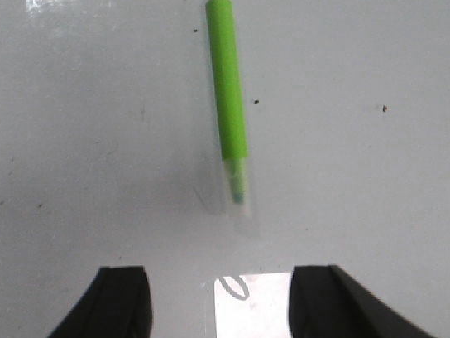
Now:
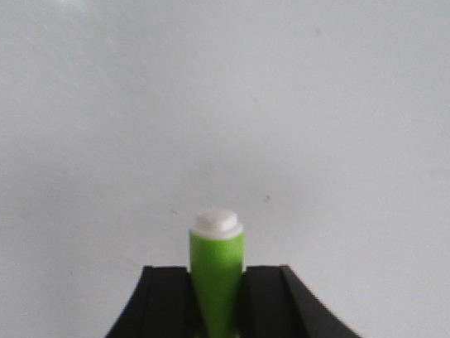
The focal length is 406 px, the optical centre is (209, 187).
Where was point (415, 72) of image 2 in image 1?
out of view
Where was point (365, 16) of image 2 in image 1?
out of view
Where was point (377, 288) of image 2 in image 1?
[321, 42]
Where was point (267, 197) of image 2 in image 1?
out of view
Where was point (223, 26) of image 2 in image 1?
out of view
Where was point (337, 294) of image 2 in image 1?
[290, 49]
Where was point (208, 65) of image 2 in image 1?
out of view
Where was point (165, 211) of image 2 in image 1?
out of view
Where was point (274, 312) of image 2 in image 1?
on the gripper
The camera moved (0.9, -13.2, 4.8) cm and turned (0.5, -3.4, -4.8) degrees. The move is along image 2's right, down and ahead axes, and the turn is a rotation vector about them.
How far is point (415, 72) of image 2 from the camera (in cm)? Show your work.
Same point in image 1: out of view, so can't triangulate
Estimated depth ≈ 20.6 cm
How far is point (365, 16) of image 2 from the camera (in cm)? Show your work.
Same point in image 1: out of view, so can't triangulate
Estimated depth ≈ 20.5 cm
